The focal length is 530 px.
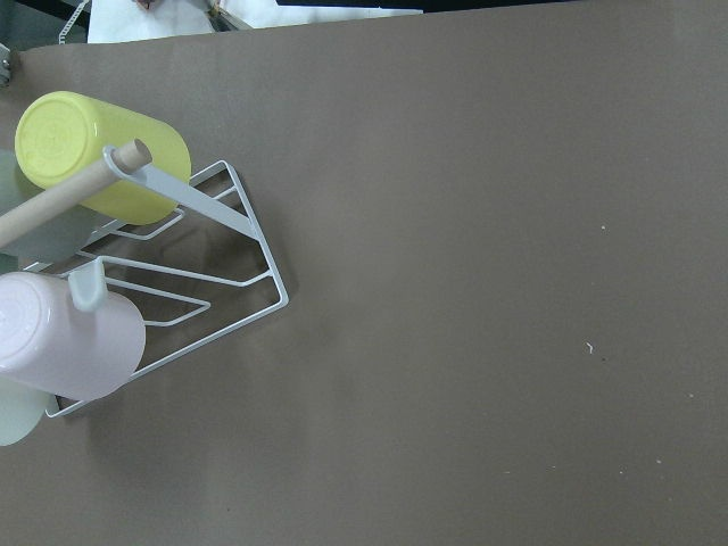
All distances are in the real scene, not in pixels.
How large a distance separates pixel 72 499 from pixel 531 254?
16.56 inches

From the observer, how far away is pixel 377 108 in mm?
426

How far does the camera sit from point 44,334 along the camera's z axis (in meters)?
0.283

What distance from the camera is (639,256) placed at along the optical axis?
0.370 metres

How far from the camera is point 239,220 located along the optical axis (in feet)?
1.301

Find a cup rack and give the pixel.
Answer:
(125, 273)

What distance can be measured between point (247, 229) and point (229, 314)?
0.073 meters

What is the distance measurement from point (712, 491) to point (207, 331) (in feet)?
1.241

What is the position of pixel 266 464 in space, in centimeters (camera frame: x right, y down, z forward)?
(-7.5, 14.5, 40.8)

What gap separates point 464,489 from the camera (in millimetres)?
375

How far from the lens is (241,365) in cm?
42.3

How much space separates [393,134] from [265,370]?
0.696 ft

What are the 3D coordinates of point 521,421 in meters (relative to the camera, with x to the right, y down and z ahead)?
(0.111, 0.102, 0.373)

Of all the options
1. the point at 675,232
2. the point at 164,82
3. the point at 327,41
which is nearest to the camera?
the point at 675,232

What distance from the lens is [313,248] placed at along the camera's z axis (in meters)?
0.423

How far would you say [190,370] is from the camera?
431 millimetres

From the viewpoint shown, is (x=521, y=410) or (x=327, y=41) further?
(x=327, y=41)

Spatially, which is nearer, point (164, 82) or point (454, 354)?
point (454, 354)
